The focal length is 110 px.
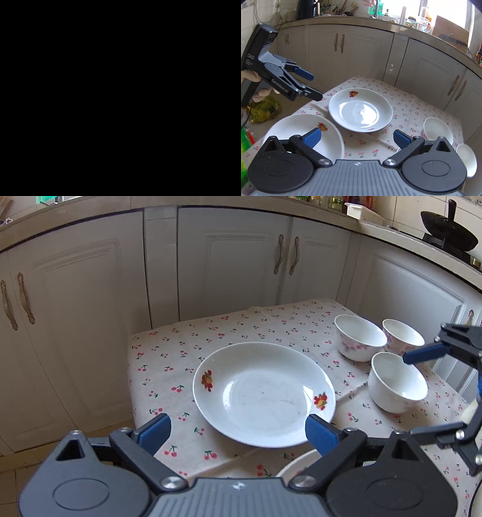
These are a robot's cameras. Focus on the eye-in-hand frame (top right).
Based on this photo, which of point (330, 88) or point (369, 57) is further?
point (330, 88)

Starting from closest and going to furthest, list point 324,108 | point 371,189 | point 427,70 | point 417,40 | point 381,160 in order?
point 371,189 < point 381,160 < point 324,108 < point 417,40 < point 427,70

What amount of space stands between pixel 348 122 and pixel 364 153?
0.10 m

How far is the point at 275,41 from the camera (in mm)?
1119

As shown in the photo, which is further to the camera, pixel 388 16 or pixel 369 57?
pixel 388 16

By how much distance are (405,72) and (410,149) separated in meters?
0.64

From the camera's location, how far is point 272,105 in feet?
2.90

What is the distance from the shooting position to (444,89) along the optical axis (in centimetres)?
52.5

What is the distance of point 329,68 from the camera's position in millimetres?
922

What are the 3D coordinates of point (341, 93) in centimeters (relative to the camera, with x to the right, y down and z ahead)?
(-5.1, -3.3, 36.3)

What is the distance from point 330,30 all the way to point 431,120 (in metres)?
0.86

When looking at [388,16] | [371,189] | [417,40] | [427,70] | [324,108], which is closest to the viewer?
[371,189]

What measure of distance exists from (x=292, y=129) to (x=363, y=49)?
63.8 cm

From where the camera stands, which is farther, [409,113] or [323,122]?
[409,113]

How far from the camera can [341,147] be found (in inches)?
7.93

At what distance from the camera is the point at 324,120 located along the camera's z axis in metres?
0.25

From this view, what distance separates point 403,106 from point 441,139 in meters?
0.34

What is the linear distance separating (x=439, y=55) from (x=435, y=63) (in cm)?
5.7

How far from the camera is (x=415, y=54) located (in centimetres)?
52.9

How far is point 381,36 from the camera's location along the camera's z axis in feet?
1.89

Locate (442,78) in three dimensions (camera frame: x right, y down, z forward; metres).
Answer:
(0.496, -0.142, 0.502)

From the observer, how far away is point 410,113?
37.1cm

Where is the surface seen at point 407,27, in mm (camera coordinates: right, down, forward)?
(255, -385, 428)
